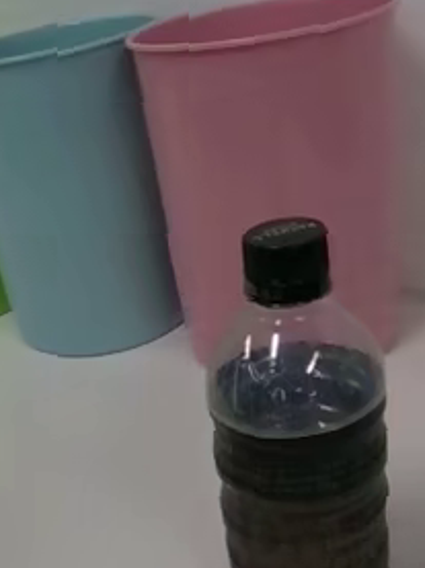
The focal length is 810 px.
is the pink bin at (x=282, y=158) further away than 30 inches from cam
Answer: Nope
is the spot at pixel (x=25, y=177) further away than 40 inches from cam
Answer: Nope
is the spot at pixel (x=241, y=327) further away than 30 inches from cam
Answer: Nope
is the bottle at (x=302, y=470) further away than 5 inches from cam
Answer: Yep
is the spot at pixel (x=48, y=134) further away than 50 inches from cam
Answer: Nope
